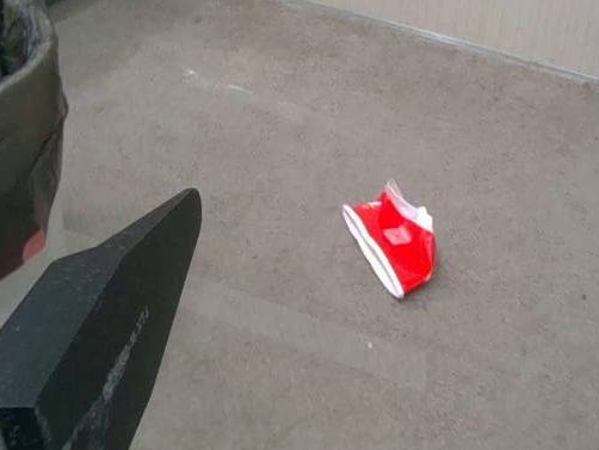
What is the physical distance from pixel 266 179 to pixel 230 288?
21.5cm

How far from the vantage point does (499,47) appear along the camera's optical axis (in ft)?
4.36

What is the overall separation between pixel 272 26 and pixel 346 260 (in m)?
0.67

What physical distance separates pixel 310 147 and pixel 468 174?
0.894 ft

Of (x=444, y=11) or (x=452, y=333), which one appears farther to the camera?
(x=444, y=11)

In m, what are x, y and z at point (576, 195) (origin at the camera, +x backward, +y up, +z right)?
(-0.934, 0.037, 0.471)

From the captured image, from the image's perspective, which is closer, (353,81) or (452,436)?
(452,436)

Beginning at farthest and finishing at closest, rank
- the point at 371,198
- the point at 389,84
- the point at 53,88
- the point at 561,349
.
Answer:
the point at 389,84, the point at 371,198, the point at 561,349, the point at 53,88

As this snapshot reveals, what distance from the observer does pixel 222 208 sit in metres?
0.89

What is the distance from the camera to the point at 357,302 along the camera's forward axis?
0.75 metres

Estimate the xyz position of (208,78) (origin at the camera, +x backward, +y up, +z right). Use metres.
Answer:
(-1.163, 0.215, -0.172)

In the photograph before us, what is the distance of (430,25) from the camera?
137.9 cm

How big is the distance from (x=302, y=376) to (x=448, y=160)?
46.7 centimetres

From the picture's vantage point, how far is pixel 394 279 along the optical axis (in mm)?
762

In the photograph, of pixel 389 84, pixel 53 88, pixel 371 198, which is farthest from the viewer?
pixel 389 84

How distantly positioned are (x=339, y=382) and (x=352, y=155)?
405mm

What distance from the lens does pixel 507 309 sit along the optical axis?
0.74 meters

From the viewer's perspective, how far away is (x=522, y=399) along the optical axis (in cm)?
64.4

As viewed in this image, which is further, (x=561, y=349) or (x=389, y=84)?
(x=389, y=84)

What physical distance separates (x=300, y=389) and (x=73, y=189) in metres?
0.45

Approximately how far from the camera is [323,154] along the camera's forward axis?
99.4cm

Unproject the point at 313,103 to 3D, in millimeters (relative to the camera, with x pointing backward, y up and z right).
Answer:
(-1117, 175, 28)

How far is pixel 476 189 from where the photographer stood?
0.94 m
